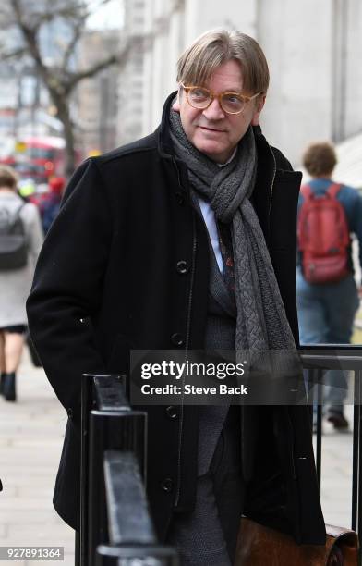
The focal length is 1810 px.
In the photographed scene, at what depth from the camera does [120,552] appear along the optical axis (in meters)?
2.39

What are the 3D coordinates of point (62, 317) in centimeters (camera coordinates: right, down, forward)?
(-28, 8, 426)

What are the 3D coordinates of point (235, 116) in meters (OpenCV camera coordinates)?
(0.13, -0.40, 4.40)

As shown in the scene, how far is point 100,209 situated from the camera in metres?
4.33

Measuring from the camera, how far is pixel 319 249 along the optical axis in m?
11.9

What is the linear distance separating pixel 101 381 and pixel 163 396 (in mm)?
446

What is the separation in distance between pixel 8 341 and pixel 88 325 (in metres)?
10.4

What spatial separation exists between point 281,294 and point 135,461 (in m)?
1.58

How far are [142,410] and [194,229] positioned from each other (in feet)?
1.49

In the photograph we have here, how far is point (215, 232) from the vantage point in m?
4.47

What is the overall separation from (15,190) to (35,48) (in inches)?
965

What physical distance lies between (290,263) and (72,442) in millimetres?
743

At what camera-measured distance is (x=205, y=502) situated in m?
4.33

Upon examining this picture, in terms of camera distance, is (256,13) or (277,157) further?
(256,13)

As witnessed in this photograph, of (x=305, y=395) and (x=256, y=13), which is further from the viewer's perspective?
(x=256, y=13)

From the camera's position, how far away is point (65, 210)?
4.36 metres

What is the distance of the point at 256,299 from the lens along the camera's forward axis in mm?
4345

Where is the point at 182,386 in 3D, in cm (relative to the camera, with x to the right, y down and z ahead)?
(0, 25, 437)

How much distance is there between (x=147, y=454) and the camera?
14.0 feet

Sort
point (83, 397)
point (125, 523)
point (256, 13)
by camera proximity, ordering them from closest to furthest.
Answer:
1. point (125, 523)
2. point (83, 397)
3. point (256, 13)

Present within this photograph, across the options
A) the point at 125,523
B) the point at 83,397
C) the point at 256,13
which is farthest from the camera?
the point at 256,13

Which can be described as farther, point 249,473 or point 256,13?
point 256,13

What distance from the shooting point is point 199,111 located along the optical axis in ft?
14.4
